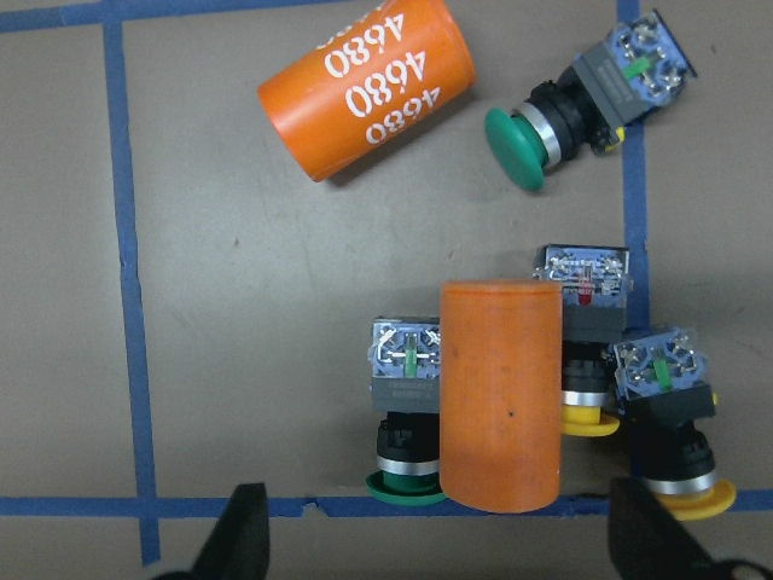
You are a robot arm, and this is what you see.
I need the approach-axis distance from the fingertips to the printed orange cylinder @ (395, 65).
69 millimeters
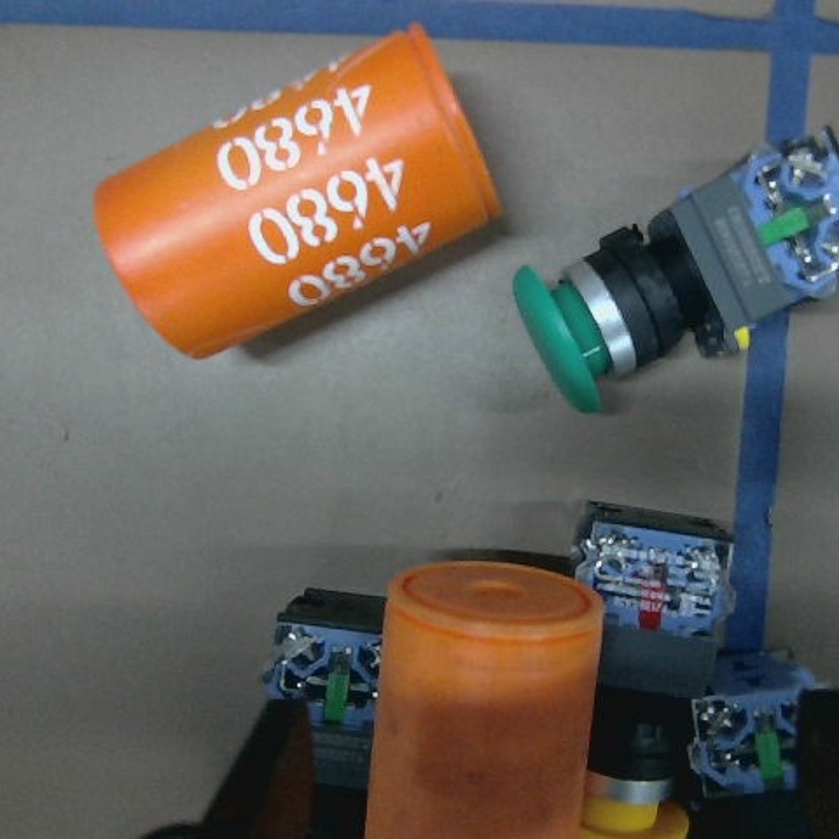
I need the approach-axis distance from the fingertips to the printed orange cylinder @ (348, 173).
18 millimeters
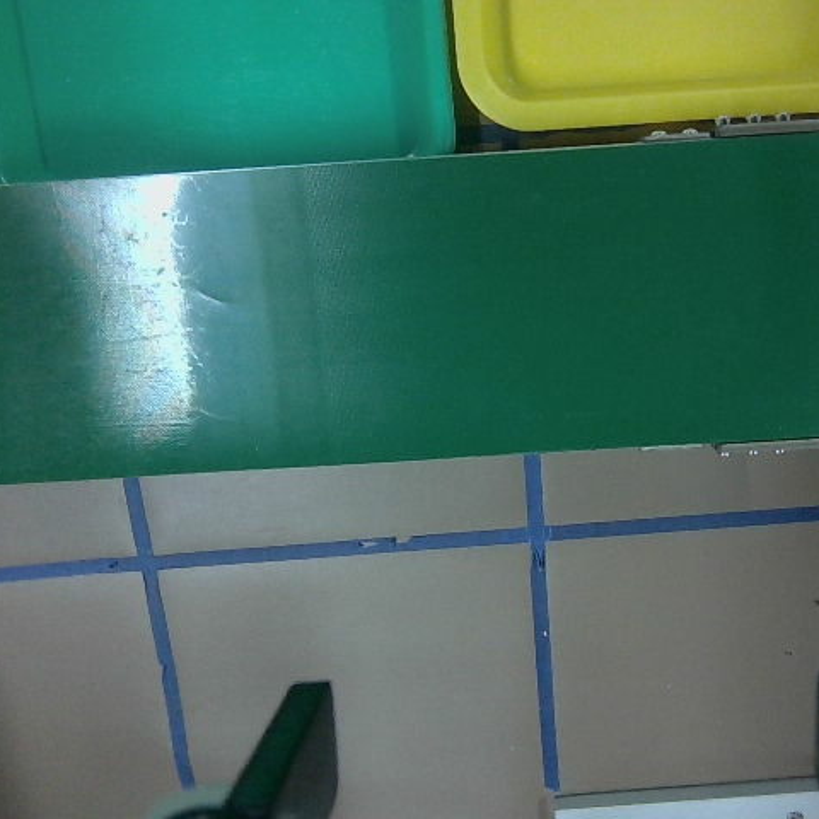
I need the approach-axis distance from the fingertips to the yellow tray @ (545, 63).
296 millimeters
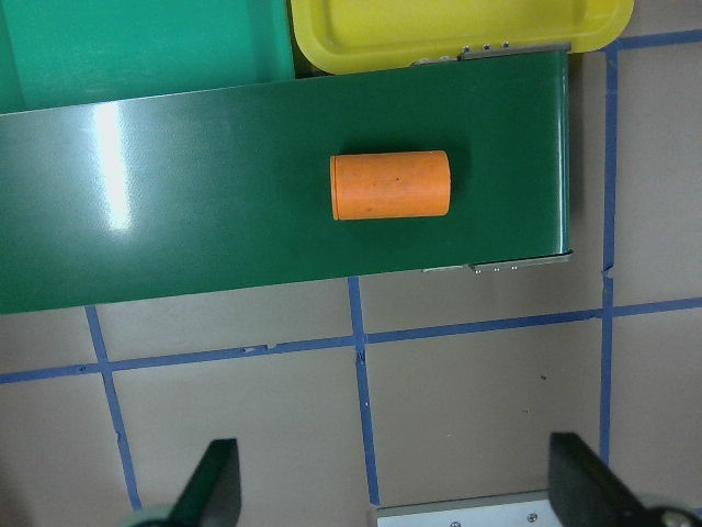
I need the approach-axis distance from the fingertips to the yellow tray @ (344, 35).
286 millimeters
